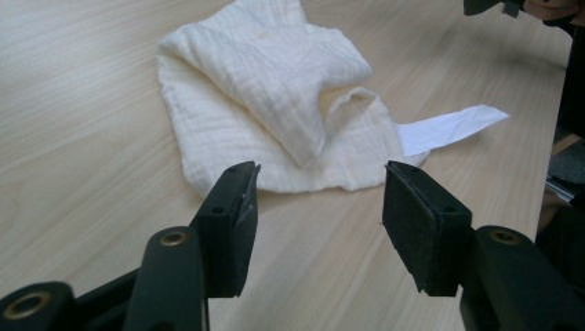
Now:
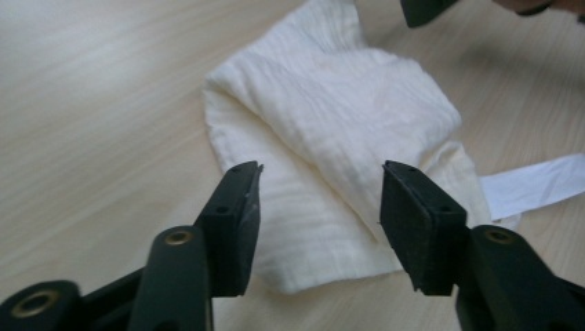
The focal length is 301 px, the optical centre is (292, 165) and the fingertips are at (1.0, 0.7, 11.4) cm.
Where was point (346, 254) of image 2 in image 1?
[270, 173]
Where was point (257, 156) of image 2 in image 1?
[199, 102]
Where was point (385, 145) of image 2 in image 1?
[294, 79]
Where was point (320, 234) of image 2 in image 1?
[246, 155]
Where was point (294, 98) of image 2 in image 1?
[227, 52]
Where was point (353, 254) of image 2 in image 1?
[277, 174]
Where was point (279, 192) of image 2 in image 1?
[214, 125]
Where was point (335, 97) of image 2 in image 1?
[267, 56]
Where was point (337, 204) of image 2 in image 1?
[264, 136]
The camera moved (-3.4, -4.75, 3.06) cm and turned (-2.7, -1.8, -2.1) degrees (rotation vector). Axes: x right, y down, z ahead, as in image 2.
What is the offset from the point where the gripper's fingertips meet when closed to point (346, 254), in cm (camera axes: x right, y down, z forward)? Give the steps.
Same point in image 1: (270, 173)
Lens distortion: small
Corrected for the turn = (270, 173) rotated by (2.7, 1.8, 2.1) degrees = (279, 158)
Parallax in y = 158 − 254 = -96 px
Pixels from centre = 158 − 165 = -7 px
Depth = (focal length × move down − pixels from centre × move ahead) ÷ parallax = (301 × (-4.75) − (-7) × 3.06) ÷ (-96) = (-1429.75 − (-21.42)) ÷ (-96) = -1408.33 ÷ (-96) = 14.7 cm
Right of the camera = (x − centre x) × depth ÷ focal length = (346 − 292) × 14.7 ÷ 301 = 2.6 cm
Down from the camera = (y − centre y) × depth ÷ focal length = (254 − 165) × 14.7 ÷ 301 = 4.3 cm
From the fingertips = (right, down, depth) − fingertips = (2.6, 4.3, 14.7) − (1.0, 0.7, 11.4) = (1.6, 3.6, 3.3) cm
Between the fingers? no
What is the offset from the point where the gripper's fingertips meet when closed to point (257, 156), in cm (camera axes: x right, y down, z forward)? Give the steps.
Same point in image 1: (199, 102)
Lens distortion: small
Corrected for the turn = (199, 102) rotated by (2.7, 1.8, 2.1) degrees = (211, 84)
Parallax in y = 84 − 156 = -72 px
Pixels from centre = 84 − 165 = -81 px
Depth = (focal length × move down − pixels from centre × move ahead) ÷ parallax = (301 × (-4.75) − (-81) × 3.06) ÷ (-72) = (-1429.75 − (-247.86)) ÷ (-72) = -1181.89 ÷ (-72) = 16.4 cm
Right of the camera = (x − centre x) × depth ÷ focal length = (257 − 292) × 16.4 ÷ 301 = -1.9 cm
Down from the camera = (y − centre y) × depth ÷ focal length = (156 − 165) × 16.4 ÷ 301 = -0.5 cm
From the fingertips = (right, down, depth) − fingertips = (-1.9, -0.5, 16.4) − (1.0, 0.7, 11.4) = (-2.9, -1.2, 5.0) cm
Between the fingers? no
